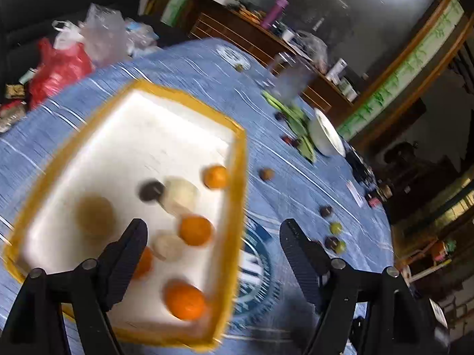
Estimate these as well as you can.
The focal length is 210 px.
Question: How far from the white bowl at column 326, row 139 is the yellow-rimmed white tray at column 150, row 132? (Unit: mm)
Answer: 416 millimeters

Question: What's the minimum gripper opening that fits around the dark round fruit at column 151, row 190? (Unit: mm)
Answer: 28 millimeters

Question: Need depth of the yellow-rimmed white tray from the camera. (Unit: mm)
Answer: 273 millimeters

